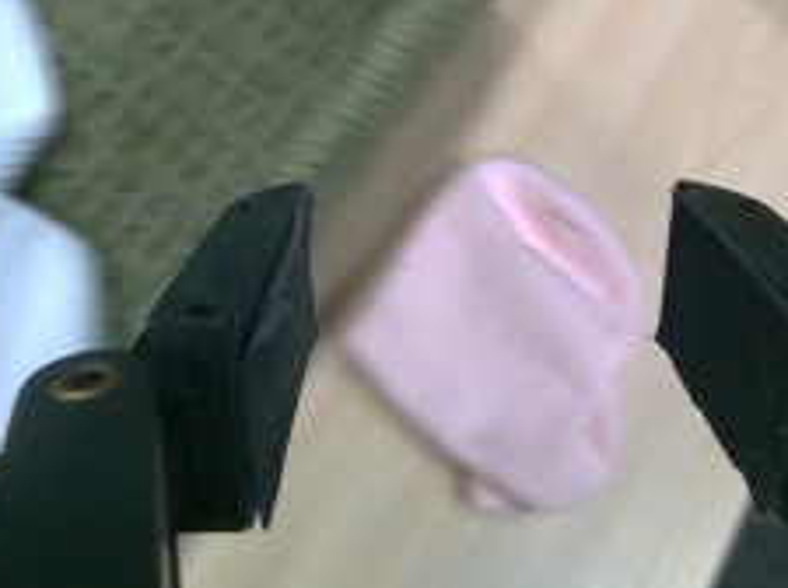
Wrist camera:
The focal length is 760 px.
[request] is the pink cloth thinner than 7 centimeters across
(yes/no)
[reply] No.
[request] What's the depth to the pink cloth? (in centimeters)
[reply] 25.4 centimeters.
